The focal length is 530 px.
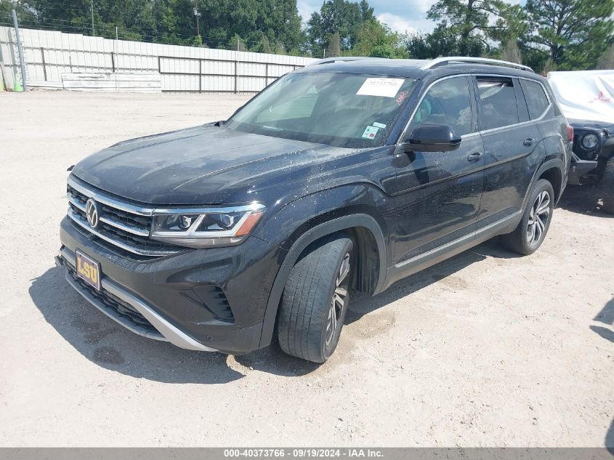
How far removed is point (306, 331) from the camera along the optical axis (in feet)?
10.2

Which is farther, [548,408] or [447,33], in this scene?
[447,33]

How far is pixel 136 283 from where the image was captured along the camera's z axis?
286cm

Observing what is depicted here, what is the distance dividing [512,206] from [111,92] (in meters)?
24.6

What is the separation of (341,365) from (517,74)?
11.6 feet

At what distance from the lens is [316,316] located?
3.09 metres

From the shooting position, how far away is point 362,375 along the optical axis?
11.0ft

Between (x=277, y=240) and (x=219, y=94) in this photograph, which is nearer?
(x=277, y=240)

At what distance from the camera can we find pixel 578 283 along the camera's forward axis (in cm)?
502

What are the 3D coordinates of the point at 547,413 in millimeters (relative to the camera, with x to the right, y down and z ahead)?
(1417, 1083, 3096)

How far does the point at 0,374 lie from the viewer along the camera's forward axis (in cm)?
311

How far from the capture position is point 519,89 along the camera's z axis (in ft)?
17.0

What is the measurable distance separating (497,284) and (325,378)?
7.71 ft

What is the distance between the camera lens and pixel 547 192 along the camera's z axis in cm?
563

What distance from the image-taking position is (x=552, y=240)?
628 cm

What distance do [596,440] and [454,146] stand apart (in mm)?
1952

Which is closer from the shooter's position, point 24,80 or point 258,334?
point 258,334

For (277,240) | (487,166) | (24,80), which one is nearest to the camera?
(277,240)

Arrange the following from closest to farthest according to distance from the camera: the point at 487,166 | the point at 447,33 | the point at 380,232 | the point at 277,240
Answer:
the point at 277,240 → the point at 380,232 → the point at 487,166 → the point at 447,33

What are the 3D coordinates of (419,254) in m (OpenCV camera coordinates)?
(0.85, 0.19, 3.96)

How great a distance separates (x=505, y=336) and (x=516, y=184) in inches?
64.0

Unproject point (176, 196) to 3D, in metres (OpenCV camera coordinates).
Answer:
(-0.71, -0.18, 2.85)

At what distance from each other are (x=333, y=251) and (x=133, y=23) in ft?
226
